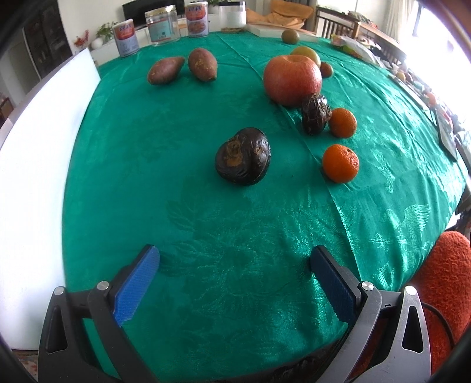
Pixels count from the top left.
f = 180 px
Measured from the camera, the farther of the dark wrinkled fruit at pixel [243, 158] and the big red apple is the big red apple.
Along the camera's viewing axis, the green cloth is 4 inches out.
